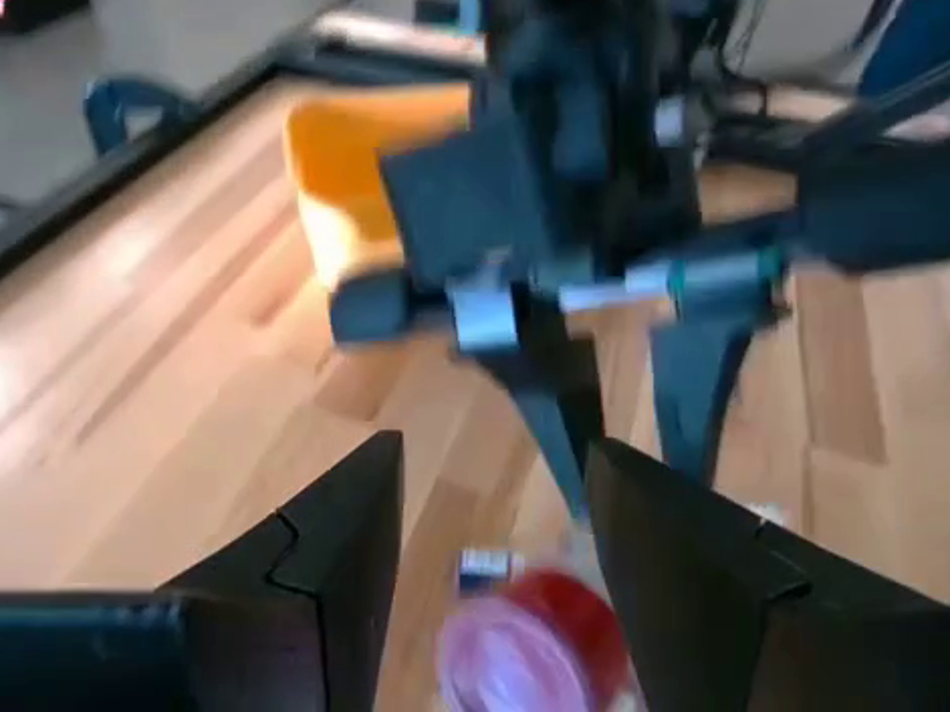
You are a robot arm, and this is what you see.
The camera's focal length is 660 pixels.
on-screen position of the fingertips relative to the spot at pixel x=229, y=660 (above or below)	above
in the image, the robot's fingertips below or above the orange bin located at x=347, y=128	below
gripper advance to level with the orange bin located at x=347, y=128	38.3 centimeters
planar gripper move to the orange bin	8.1 centimeters to the left / 4.8 centimeters up
